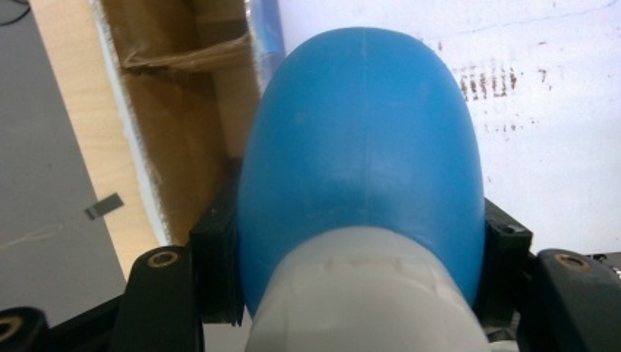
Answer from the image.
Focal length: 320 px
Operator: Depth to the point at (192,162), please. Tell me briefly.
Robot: 31.1 cm from the camera.
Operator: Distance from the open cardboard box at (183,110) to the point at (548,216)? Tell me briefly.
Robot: The distance is about 45.8 cm.
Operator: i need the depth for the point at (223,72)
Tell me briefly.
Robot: The point at (223,72) sits about 38.0 cm away.
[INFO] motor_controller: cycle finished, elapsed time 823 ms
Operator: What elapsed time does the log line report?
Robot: The log line reports an elapsed time of 823 ms.
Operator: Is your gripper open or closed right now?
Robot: Open, around an object
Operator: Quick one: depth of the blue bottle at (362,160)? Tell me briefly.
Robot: Somewhere near 6.9 cm.
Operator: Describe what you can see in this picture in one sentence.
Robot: A smooth, rounded blue object with a whitish part at its near end sits between two black gripper fingers, above a white surface with brown marks and beside an open cardboard box on a pale wooden surface.
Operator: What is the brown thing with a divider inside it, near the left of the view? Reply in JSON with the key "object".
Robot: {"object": "cardboard box"}
